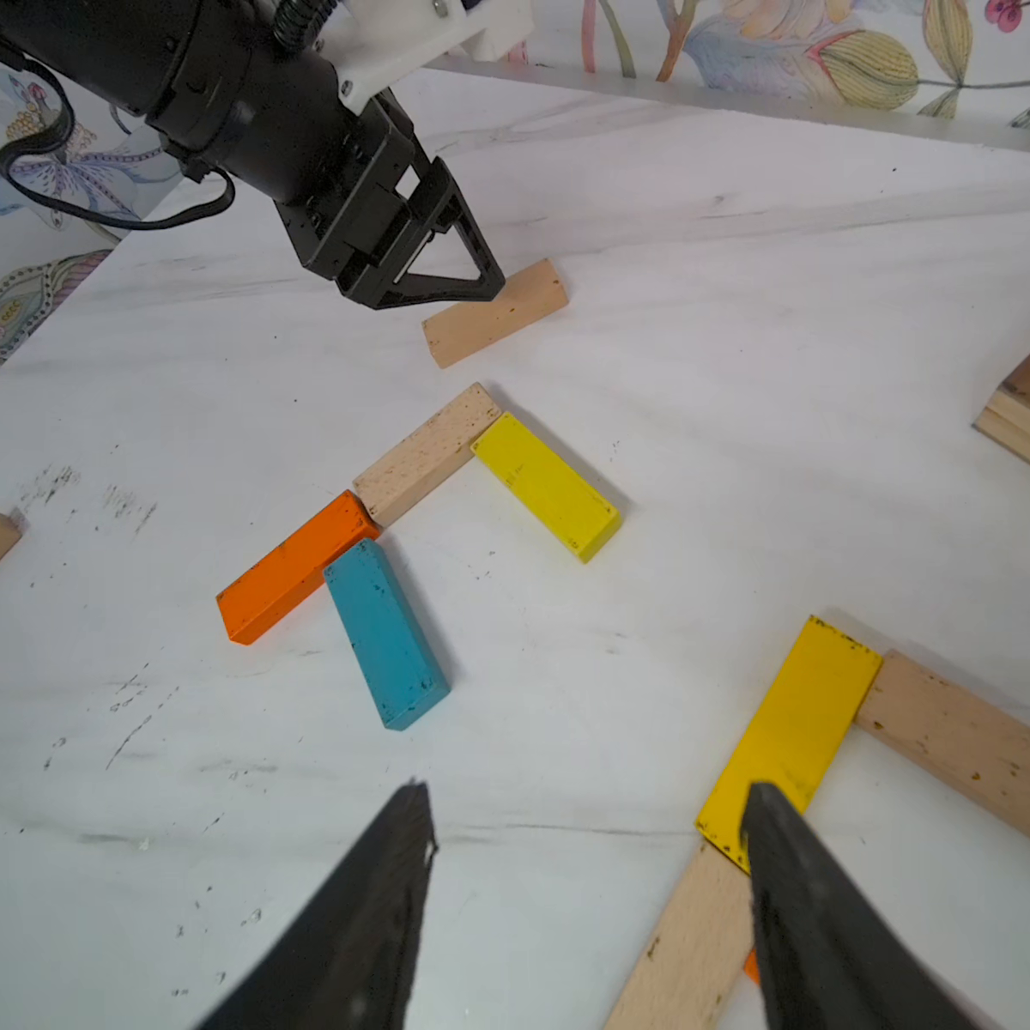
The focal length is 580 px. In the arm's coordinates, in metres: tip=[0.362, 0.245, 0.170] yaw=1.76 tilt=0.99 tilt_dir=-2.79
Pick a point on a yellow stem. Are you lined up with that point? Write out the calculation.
Yellow stem: at (801, 724)
Going straight down, the gripper lands at: (675, 834)
Gap right in the picture ≈ 0.051 m
Gap up in the picture ≈ 0.035 m
Picture right, in the arm's axes = (cos(yaw), sin(yaw)) = (cos(1.76), sin(1.76)) = (-0.188, 0.982)
Picture up, in the arm's axes = (-sin(yaw), cos(yaw)) = (-0.982, -0.188)
Move = gap right × picture right + gap up × picture up = 0.051 × (-0.188, 0.982) + 0.035 × (-0.982, -0.188) = (-0.044, 0.044) m
Goal = tip + move = (0.362, 0.245) + (-0.044, 0.044) = (0.318, 0.289) m
Distance to move = √((-0.044)² + 0.044²) = 0.062 m
Lined up (within 0.02 m)? 0.062 ≥ 0.02, so no
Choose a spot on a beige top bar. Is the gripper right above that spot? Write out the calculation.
Beige top bar: at (1015, 770)
Going straight down, the gripper lands at: (675, 834)
Gap right in the picture ≈ 0.120 m
Gap up in the picture ≈ 0.019 m
Picture right, in the arm's axes = (cos(yaw), sin(yaw)) = (cos(1.76), sin(1.76)) = (-0.188, 0.982)
Picture up, in the arm's axes = (-sin(yaw), cos(yaw)) = (-0.982, -0.188)
Move = gap right × picture right + gap up × picture up = 0.120 × (-0.188, 0.982) + 0.019 × (-0.982, -0.188) = (-0.041, 0.114) m
Goal = tip + move = (0.362, 0.245) + (-0.041, 0.114) = (0.321, 0.359) m
Distance to move = √((-0.041)² + 0.114²) = 0.121 m
Lined up (within 0.02 m)? 0.121 ≥ 0.02, so no
